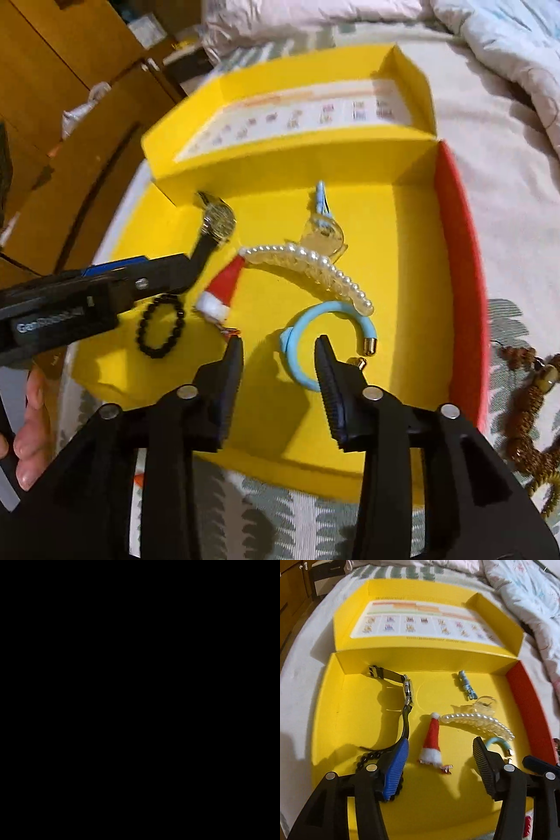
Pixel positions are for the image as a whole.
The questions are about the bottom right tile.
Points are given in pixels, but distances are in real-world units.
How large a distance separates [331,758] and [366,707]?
0.296ft

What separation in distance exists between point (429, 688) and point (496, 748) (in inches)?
5.59

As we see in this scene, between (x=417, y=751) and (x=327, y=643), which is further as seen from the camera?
(x=327, y=643)

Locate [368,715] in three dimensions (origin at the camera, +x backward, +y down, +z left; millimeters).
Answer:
(-202, 21, 74)

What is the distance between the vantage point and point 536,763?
0.12 m

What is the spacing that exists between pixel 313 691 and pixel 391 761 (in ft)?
0.65

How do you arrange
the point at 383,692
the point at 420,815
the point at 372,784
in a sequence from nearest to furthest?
1. the point at 372,784
2. the point at 420,815
3. the point at 383,692

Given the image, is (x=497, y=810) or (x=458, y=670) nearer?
(x=497, y=810)

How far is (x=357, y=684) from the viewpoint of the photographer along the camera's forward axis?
0.733 feet

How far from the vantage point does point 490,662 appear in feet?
0.78

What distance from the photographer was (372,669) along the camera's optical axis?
0.716 feet

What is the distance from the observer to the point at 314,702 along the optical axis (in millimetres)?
189

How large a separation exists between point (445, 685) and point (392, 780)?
18.4cm

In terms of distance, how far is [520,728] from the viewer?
217mm

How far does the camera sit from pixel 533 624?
32.7 centimetres

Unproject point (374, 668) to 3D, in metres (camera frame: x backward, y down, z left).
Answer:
(-0.216, -0.049, 0.070)

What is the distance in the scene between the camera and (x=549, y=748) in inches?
6.11
